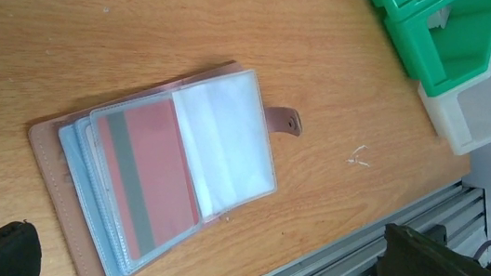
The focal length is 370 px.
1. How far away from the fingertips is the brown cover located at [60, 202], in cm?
The gap between the jaw tips and the brown cover located at [60, 202] is about 12.5 cm.
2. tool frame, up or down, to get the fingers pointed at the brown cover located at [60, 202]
To aim directly at the brown cover located at [60, 202], the end effector must shift, in its own frame, down.
